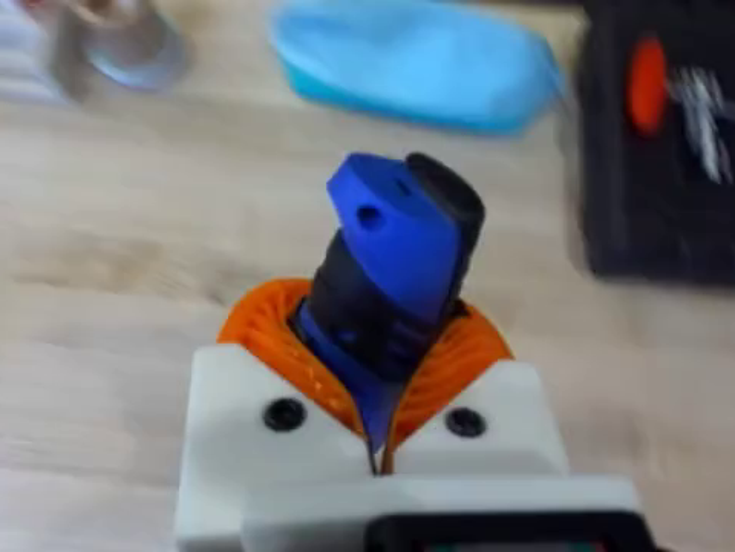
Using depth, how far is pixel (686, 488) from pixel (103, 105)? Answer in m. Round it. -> Looks like 0.57m.
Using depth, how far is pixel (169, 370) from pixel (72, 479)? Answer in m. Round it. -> Looks like 0.10m.
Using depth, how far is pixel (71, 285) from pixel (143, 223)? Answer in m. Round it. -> Looks like 0.07m.
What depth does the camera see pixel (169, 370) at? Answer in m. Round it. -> Somewhere near 0.44m.
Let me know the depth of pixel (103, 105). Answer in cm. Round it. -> 49cm or so.
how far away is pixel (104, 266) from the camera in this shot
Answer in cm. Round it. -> Depth: 46cm.
